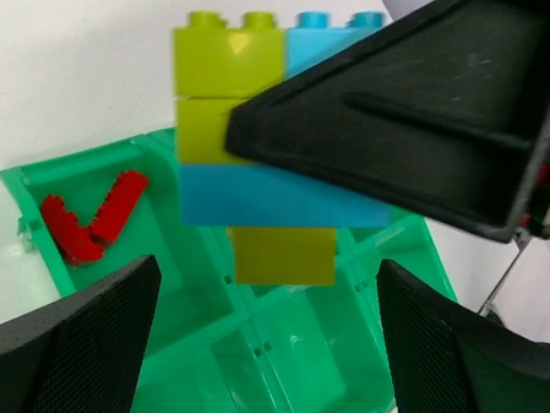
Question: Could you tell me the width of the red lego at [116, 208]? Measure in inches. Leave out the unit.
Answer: 0.9

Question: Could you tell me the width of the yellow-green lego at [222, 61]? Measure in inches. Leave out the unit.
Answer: 0.7

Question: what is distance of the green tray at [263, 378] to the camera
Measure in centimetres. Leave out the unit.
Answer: 38.4

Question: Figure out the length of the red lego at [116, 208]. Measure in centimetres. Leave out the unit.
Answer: 6.7

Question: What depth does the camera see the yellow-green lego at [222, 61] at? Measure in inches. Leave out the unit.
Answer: 5.3

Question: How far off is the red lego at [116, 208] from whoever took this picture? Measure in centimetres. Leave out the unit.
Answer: 39.2

